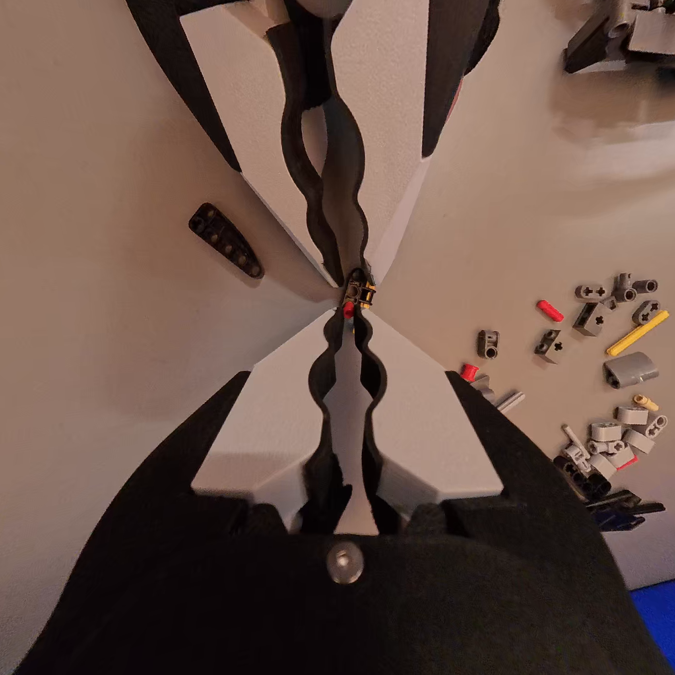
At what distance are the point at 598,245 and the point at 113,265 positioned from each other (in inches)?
9.85

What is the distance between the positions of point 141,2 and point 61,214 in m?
0.105

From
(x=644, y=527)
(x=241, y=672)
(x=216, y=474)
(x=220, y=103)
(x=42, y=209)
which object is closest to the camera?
(x=241, y=672)

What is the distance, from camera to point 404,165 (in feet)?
0.333

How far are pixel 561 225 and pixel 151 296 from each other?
21.5 centimetres

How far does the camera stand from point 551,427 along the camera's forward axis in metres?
0.177

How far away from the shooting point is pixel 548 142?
165 millimetres

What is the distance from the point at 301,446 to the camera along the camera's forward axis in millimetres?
72

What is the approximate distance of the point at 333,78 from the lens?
0.294 ft

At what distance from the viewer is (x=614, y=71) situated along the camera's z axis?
0.164m

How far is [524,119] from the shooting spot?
164 mm

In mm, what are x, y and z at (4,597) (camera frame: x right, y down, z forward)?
(-166, 130, 165)

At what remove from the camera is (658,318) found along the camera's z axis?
17.1 cm

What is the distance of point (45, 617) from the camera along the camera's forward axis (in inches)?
6.57

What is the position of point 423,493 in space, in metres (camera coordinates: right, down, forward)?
(0.018, 0.032, 0.064)

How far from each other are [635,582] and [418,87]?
0.290 meters

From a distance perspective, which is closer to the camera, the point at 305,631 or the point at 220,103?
the point at 305,631

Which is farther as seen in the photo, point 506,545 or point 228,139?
point 228,139

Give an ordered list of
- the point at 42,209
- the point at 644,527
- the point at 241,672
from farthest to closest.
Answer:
1. the point at 644,527
2. the point at 42,209
3. the point at 241,672

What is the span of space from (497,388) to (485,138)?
0.432 ft

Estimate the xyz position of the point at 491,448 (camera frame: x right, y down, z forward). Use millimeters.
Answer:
(35, 25, 71)

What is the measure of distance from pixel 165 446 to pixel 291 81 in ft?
0.344
